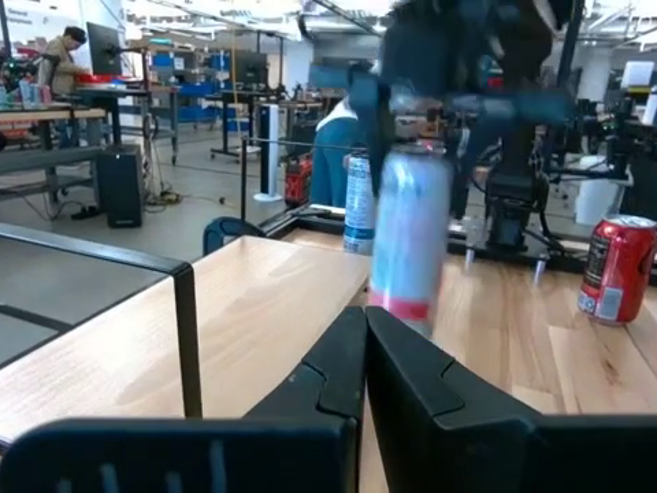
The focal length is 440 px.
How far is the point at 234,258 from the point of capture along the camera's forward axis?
1.780 ft

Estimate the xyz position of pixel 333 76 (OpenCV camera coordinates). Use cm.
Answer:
(0.3, -12.6, 32.8)

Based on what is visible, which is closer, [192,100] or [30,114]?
[30,114]

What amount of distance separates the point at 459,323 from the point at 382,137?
276mm

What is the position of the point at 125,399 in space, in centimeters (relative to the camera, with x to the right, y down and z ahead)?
(-13.6, 10.2, 29.3)

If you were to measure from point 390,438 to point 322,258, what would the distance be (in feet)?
1.574

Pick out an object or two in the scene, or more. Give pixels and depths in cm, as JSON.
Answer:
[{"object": "can", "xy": [411, 233], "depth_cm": 32.2}]

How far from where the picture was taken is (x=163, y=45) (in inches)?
166.25

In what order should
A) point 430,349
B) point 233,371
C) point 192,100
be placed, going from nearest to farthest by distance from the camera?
point 430,349 → point 233,371 → point 192,100

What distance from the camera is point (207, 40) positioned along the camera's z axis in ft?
14.108

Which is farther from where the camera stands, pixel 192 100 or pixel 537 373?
pixel 192 100

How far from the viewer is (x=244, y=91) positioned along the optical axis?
4.179 meters

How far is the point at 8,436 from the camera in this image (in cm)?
25.6

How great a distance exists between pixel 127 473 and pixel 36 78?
3.976 m

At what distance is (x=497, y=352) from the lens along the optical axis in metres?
0.462

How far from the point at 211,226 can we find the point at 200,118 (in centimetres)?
435.7

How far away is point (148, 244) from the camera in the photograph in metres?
3.150

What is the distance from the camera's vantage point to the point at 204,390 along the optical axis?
12.07 inches
